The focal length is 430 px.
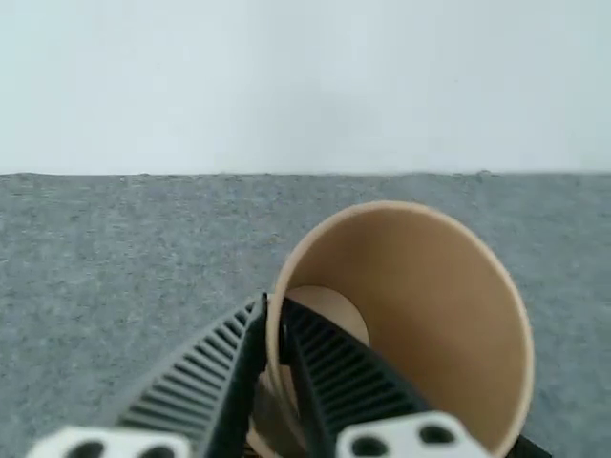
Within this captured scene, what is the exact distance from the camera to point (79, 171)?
33.4 cm

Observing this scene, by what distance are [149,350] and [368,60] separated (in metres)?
0.314

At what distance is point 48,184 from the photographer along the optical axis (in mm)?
322

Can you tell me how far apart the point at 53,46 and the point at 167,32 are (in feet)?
0.297

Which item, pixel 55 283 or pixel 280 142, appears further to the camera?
pixel 280 142

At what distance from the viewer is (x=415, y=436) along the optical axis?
73 mm

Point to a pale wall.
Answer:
[305,77]

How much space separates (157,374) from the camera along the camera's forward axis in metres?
0.094

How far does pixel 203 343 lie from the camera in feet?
0.339

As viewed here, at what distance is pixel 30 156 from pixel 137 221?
9.4 cm

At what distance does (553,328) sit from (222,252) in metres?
0.301

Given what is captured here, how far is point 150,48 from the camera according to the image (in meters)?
0.373

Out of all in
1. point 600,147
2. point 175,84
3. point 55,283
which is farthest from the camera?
point 600,147

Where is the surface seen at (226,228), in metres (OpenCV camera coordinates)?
(-0.057, 0.004, 0.357)

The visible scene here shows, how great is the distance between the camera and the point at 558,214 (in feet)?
1.510

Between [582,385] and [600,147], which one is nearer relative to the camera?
[582,385]

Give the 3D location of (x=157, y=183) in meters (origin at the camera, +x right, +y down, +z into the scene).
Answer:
(-0.112, -0.033, 0.353)

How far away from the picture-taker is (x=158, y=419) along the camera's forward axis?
8.2 centimetres
